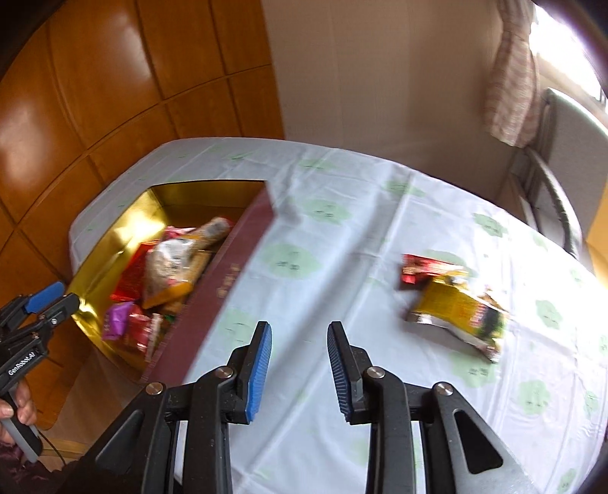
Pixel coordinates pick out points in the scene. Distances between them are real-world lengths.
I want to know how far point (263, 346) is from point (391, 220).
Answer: 253 millimetres
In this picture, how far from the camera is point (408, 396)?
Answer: 65 millimetres
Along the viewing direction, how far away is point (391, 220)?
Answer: 287 millimetres
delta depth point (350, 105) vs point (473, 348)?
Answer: 879 millimetres
